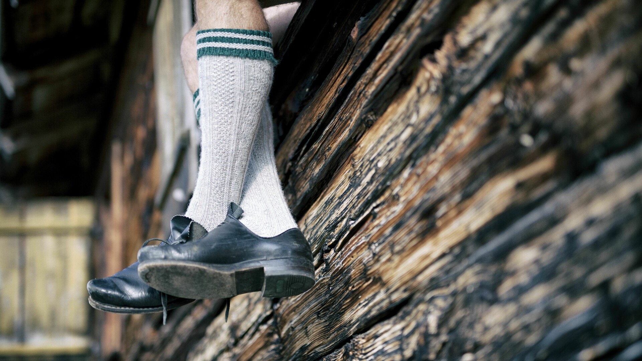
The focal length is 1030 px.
**Question:** How wide is the leather shoe upper at x=232, y=245, for grasping purposes (metres)? Return JSON.
**Answer:** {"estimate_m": 0.09}

**Question:** Could a parallel gripper set to 0.24 m close around the white knit sock at x=228, y=115? Return JSON.
**Answer:** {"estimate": true}

**Question:** If you measured the ribbed knit sock cuff at x=235, y=43 with a tape, what would you get along its longest side (metres)? Return JSON.
**Answer:** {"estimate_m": 0.12}

